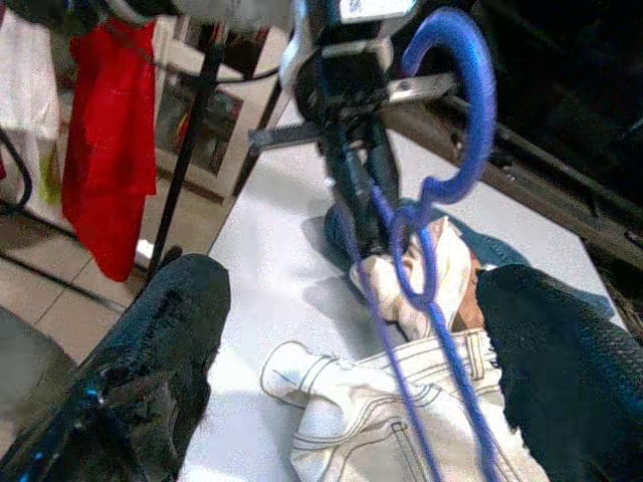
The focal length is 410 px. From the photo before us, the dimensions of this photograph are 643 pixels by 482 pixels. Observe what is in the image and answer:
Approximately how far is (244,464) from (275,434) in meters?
0.03

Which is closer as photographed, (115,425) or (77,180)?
(115,425)

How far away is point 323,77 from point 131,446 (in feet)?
0.63

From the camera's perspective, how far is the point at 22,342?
0.46m

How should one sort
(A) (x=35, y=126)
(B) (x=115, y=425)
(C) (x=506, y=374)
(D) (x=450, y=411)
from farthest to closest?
(A) (x=35, y=126), (D) (x=450, y=411), (C) (x=506, y=374), (B) (x=115, y=425)

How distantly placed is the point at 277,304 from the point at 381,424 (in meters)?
0.16

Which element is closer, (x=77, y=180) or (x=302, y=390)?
(x=302, y=390)

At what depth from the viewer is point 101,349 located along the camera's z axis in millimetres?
64

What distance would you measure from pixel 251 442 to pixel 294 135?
0.23 meters

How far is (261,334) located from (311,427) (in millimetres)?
116

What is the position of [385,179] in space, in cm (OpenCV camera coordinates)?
(3.9, -3.4, 23.3)

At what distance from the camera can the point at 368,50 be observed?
21.5 cm

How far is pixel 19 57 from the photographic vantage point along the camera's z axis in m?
0.61

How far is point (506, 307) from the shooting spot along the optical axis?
0.09m

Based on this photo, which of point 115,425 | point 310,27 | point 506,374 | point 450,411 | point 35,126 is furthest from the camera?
point 35,126

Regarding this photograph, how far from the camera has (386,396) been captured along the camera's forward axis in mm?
269

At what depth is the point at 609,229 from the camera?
4.083 feet

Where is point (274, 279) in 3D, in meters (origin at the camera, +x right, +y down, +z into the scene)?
(-0.044, 0.043, 0.431)

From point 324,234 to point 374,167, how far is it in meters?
0.29

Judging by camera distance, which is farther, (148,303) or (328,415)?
(328,415)

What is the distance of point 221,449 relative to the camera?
295 mm

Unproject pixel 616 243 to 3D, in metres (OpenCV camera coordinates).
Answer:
(0.887, 0.012, 1.201)

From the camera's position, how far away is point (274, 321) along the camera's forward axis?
39.2cm
